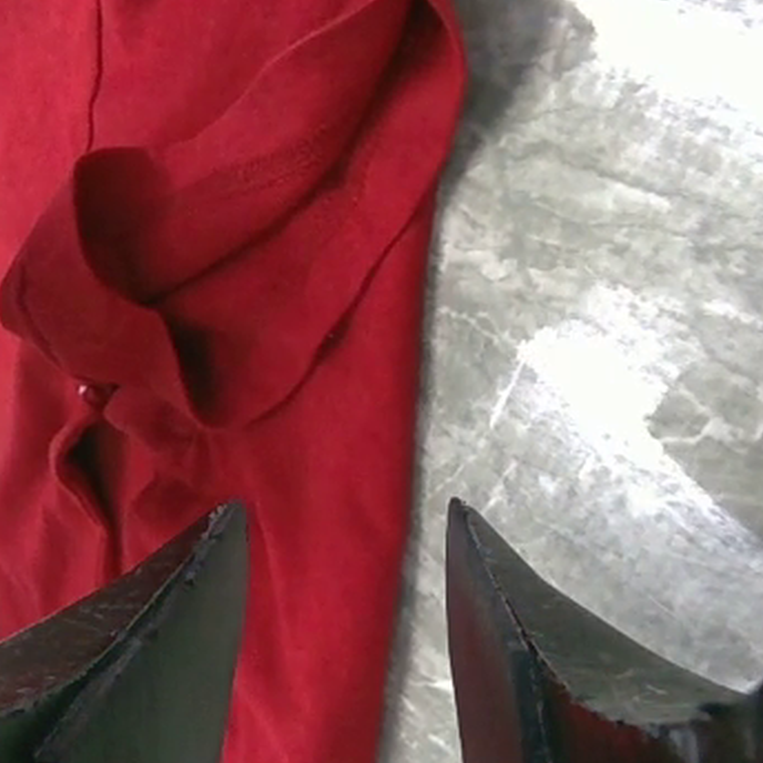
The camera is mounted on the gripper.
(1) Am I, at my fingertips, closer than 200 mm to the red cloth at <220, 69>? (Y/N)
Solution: Y.
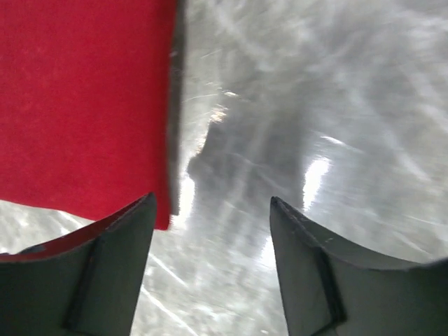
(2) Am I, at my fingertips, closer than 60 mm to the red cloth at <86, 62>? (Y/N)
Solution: N.
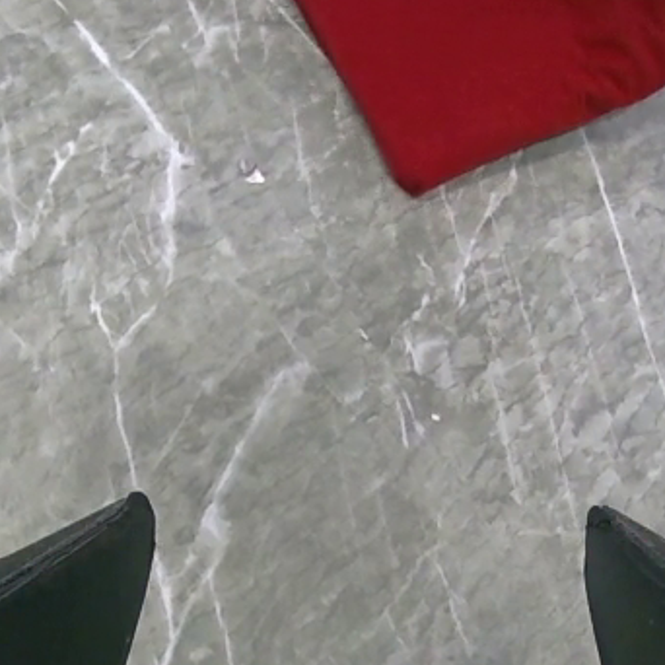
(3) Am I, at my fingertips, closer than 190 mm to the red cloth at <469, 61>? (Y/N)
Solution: N.
